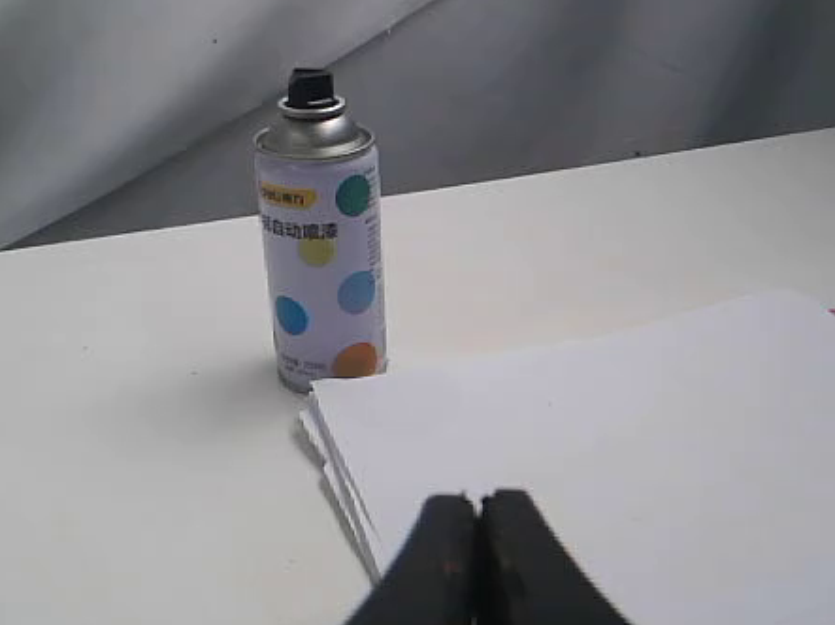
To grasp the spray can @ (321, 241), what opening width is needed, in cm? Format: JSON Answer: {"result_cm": 5.7}
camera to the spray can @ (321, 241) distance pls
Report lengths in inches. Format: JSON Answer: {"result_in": 17.5}
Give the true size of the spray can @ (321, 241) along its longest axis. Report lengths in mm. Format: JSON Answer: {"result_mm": 154}
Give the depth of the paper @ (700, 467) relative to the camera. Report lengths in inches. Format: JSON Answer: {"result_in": 16.7}
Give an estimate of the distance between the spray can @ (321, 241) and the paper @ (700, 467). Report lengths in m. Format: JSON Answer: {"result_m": 0.207}
